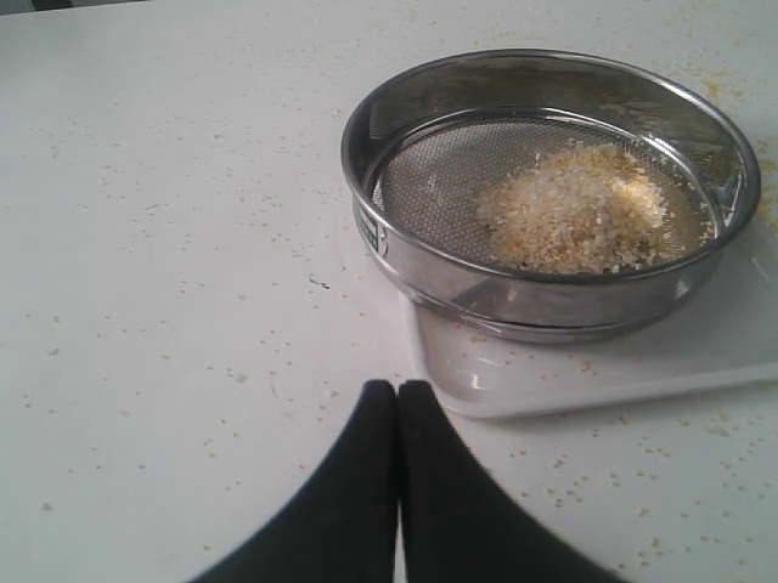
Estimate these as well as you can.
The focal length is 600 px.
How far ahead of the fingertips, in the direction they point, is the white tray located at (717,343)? 152 millimeters
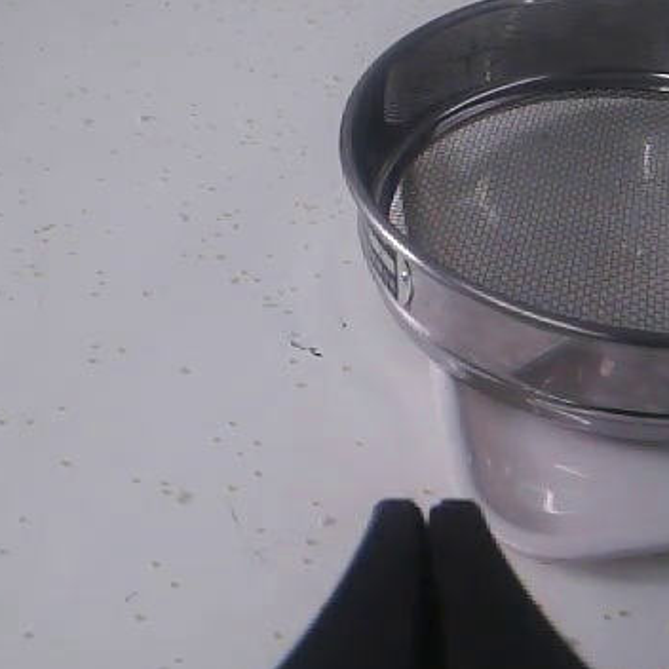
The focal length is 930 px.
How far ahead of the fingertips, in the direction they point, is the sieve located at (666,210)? 242 millimeters
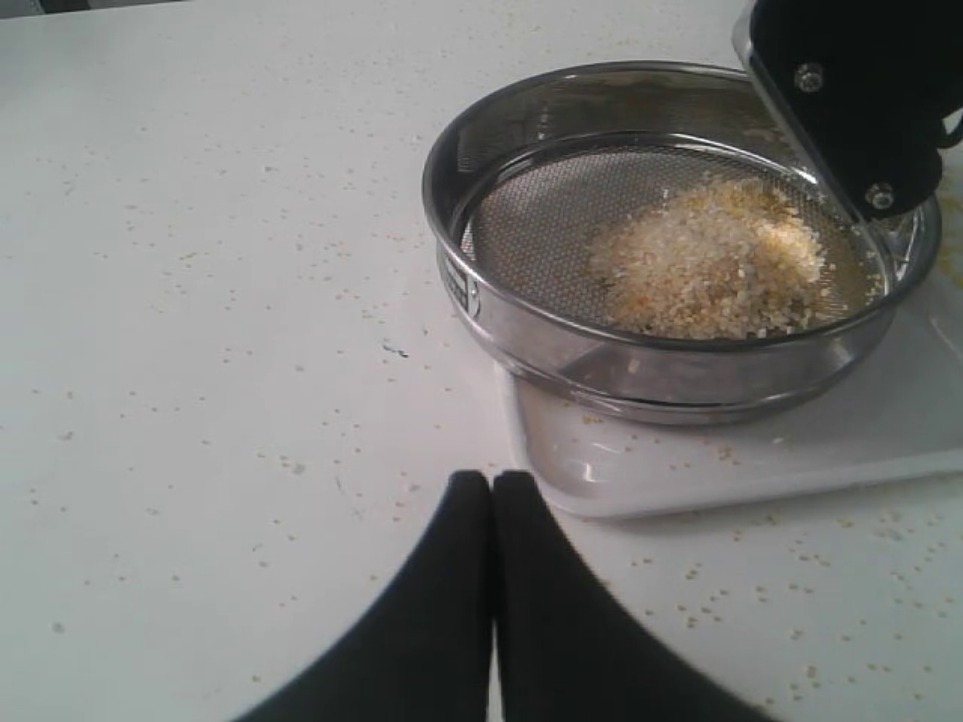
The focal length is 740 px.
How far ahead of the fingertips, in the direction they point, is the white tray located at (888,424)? 152 millimeters
